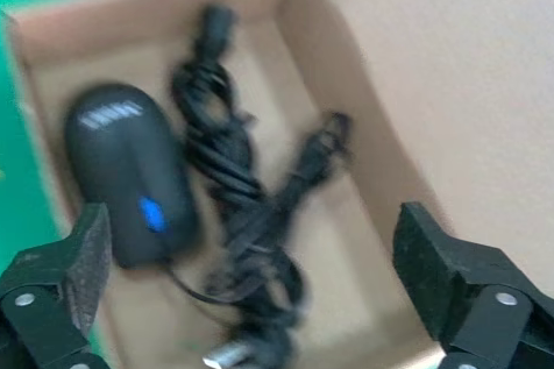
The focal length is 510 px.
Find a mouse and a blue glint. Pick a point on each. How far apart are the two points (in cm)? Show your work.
Mouse: pixel (122, 142), depth ≈ 28.4 cm
Blue glint: pixel (149, 207), depth ≈ 28.4 cm
Offset across the image ≈ 3.9 cm
Depth offset = 28.4 - 28.4 = 0.0 cm
Straight-line distance = √(offset across the image² + depth offset²) = √(3.9² + 0.0²) = 3.9 cm
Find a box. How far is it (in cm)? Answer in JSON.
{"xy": [91, 37], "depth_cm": 32.3}
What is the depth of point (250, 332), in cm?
28.6
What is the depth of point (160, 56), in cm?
34.9
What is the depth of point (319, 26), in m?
0.332
